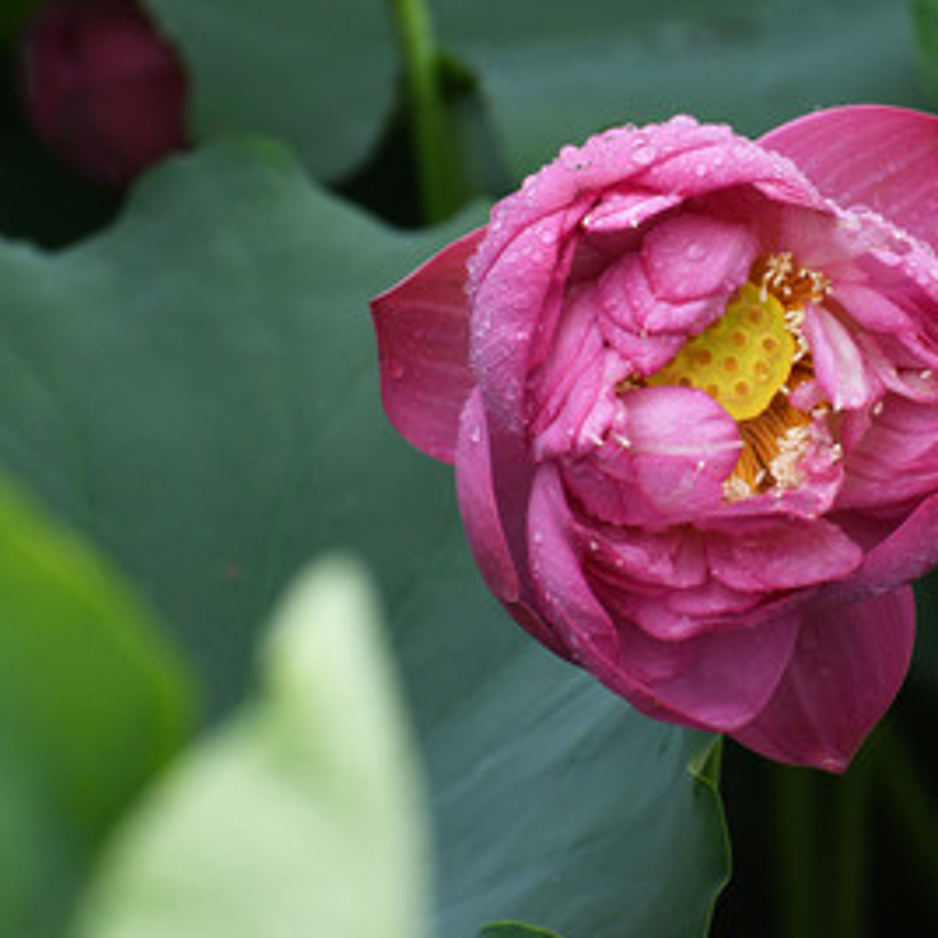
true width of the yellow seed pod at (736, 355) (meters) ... 0.03
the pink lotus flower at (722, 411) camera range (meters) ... 0.77
